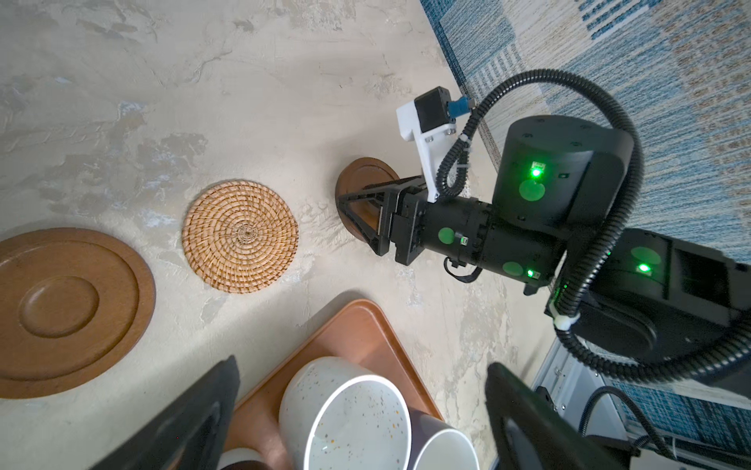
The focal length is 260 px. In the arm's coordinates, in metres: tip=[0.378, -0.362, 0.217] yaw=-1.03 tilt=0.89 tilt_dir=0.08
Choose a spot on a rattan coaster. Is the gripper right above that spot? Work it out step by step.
Rattan coaster: at (241, 226)
Where the gripper would land: (261, 339)
Gap right in the picture ≈ -0.031 m
Gap up in the picture ≈ 0.102 m
Picture right, in the arm's axes = (cos(yaw), sin(yaw)) = (cos(-1.03), sin(-1.03)) = (0.515, -0.857)
Picture up, in the arm's axes = (-sin(yaw), cos(yaw)) = (0.857, 0.515)
Move = gap right · picture right + gap up · picture up = -0.031 · (0.515, -0.857) + 0.102 · (0.857, 0.515) = (0.071, 0.079) m
Goal = tip + move = (0.378, -0.362) + (0.071, 0.079) = (0.449, -0.283) m
Distance to move = √(0.071² + 0.079²) = 0.106 m
Lined up (within 0.02 m)? 0.106 ≥ 0.02, so no
